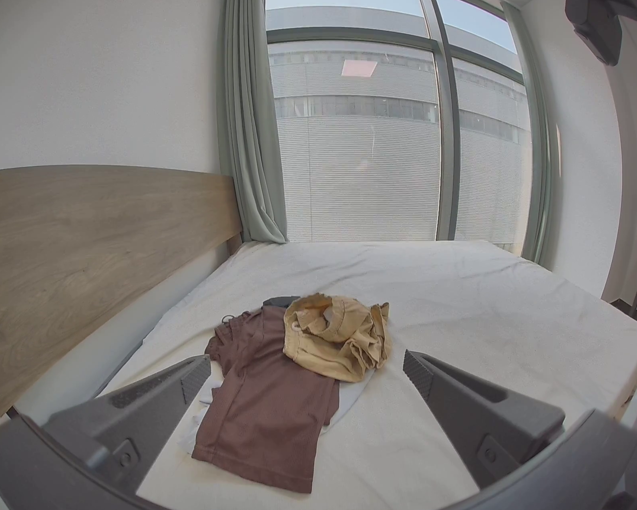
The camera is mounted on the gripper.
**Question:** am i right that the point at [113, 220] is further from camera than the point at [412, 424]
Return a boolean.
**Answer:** True

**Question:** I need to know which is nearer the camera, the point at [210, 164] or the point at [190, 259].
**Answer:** The point at [190, 259].

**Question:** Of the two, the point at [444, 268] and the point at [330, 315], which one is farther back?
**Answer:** The point at [444, 268].

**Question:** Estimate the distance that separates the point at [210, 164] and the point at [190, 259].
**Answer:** 640 mm.

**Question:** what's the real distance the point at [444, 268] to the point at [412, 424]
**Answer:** 842 mm.

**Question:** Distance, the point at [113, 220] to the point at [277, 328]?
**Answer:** 530 mm.

